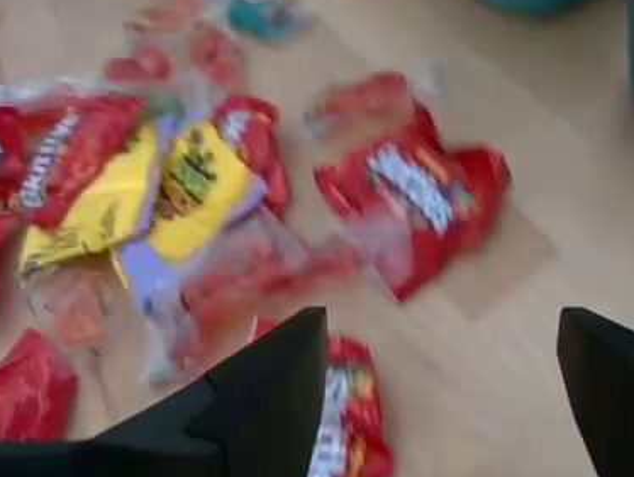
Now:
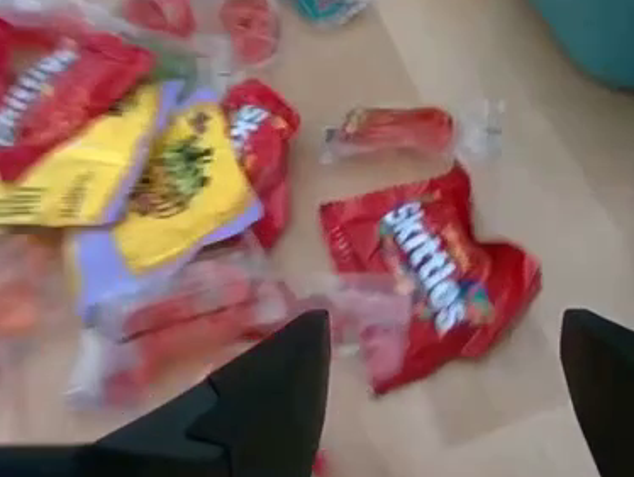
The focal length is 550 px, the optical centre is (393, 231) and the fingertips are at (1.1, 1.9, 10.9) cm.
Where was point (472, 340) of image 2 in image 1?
[466, 231]
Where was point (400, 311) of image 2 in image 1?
[401, 227]
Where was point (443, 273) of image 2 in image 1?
[427, 188]
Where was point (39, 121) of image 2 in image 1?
[64, 175]
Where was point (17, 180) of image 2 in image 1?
[57, 225]
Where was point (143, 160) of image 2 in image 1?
[157, 179]
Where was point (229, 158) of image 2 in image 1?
[228, 156]
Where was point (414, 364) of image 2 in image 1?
[423, 266]
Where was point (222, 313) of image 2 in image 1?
[255, 272]
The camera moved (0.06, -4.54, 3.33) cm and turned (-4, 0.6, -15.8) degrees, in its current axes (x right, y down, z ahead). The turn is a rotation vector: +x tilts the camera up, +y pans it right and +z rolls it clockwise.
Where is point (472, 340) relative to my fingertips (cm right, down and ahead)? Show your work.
Match in image 1: (466, 231)
Lens distortion: small
Corrected for the turn = (466, 231) rotated by (4, -0.6, 15.8) degrees = (463, 212)
Parallax in y = 212 - 340 = -128 px
Pixels from centre = 212 - 231 = -19 px
Depth = (focal length × move down - pixels from centre × move ahead) / parallax = (550 × (-4.54) - (-19) × 3.33) / (-128) = (-2497 - (-63.27)) / (-128) = -2433.73 / (-128) = 19.0 cm
Right of the camera = (x - centre x) × depth / focal length = (472 - 393) × 19.0 / 550 = 2.7 cm
Down from the camera = (y - centre y) × depth / focal length = (340 - 231) × 19.0 / 550 = 3.8 cm
Offset = (right, down, depth) - fingertips = (2.7, 3.8, 19.0) - (1.1, 1.9, 10.9) = (1.6, 1.9, 8.1) cm
Between the fingers? no
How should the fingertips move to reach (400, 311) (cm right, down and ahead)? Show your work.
Match in image 1: (401, 227)
Lens distortion: small
Corrected for the turn = (401, 227) rotated by (4, -0.6, 15.8) degrees = (401, 191)
Parallax in y = 191 - 311 = -120 px
Pixels from centre = 191 - 231 = -40 px
Depth = (focal length × move down - pixels from centre × move ahead) / parallax = (550 × (-4.54) - (-40) × 3.33) / (-120) = (-2497 - (-133.2)) / (-120) = -2363.8 / (-120) = 19.7 cm
Right of the camera = (x - centre x) × depth / focal length = (400 - 393) × 19.7 / 550 = 0.3 cm
Down from the camera = (y - centre y) × depth / focal length = (311 - 231) × 19.7 / 550 = 2.9 cm
Offset = (right, down, depth) - fingertips = (0.3, 2.9, 19.7) - (1.1, 1.9, 10.9) = (-0.8, 1.0, 8.8) cm
Between the fingers? no
